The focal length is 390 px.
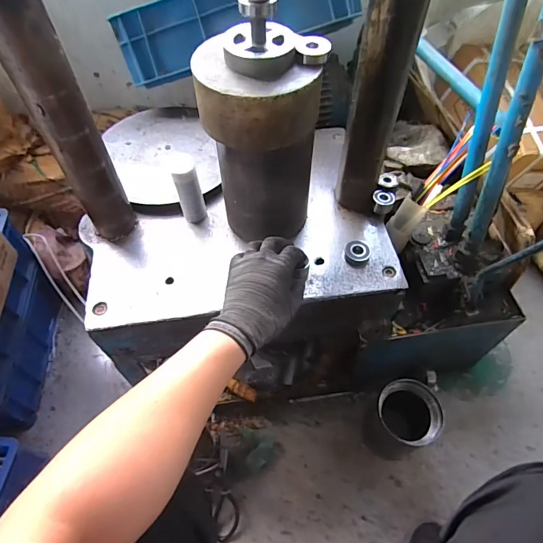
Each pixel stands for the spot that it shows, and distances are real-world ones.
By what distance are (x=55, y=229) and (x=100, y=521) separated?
0.91 metres

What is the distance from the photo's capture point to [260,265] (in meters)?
0.50

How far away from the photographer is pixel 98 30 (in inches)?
36.37

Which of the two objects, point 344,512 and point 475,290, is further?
point 344,512

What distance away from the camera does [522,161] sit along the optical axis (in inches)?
35.44

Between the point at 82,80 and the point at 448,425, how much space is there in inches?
48.29

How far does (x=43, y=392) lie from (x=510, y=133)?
1.09 metres

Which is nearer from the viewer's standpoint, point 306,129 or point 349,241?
point 306,129

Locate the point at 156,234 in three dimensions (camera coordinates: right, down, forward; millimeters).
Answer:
(-189, -62, 645)

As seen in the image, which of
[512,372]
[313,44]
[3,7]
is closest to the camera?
[3,7]

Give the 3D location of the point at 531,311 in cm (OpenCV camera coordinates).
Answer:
(68.2, 10.6, 102.8)

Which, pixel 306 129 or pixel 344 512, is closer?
pixel 306 129

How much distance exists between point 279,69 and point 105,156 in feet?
0.88

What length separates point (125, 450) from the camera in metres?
0.33

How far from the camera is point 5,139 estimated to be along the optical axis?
985 mm

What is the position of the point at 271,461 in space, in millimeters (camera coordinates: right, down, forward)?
(-1, 410, 844)

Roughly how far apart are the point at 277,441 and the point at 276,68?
73.9cm

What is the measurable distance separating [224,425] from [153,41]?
793 mm

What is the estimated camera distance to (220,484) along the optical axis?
77.7 centimetres

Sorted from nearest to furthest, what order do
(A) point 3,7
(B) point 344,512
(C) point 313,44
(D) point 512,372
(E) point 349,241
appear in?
(A) point 3,7
(C) point 313,44
(E) point 349,241
(B) point 344,512
(D) point 512,372

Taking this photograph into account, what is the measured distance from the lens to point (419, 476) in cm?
83.2

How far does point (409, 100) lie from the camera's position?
1.07 meters

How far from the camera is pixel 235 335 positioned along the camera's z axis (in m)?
0.45
